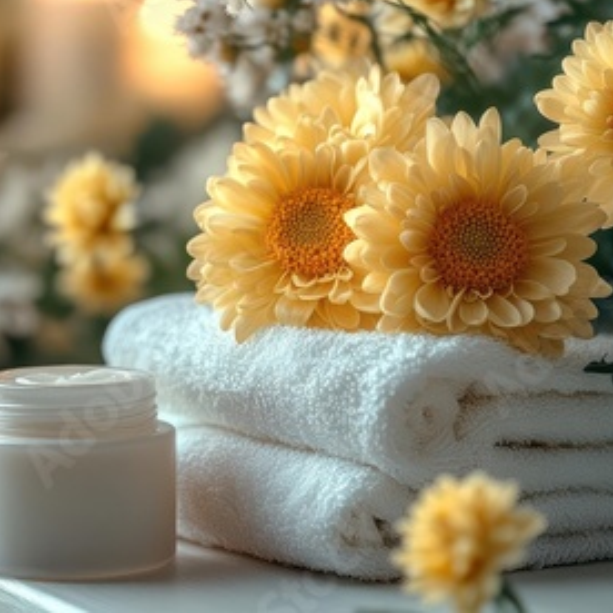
How far does the cream jar near (69, 474) lie from the point of view of this shot?
0.759 m
What's the distance to the yellow chrysanthemum flower near (476, 240) from the camera position?
0.742 m
What's the z-distance of the spot at pixel (305, 192) from the camera?
0.776 m
